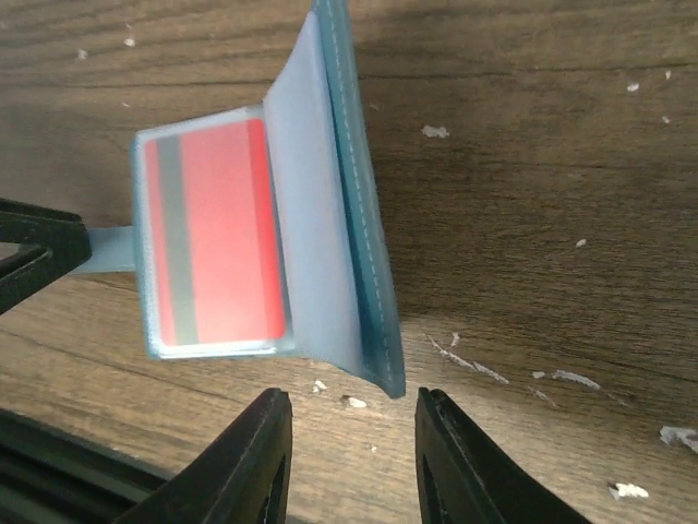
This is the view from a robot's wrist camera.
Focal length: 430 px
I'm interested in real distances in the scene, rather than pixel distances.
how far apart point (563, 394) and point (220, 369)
around 135 mm
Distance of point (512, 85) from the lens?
around 142 mm
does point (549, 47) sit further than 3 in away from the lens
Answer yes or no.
yes
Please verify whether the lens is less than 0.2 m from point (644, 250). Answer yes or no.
yes
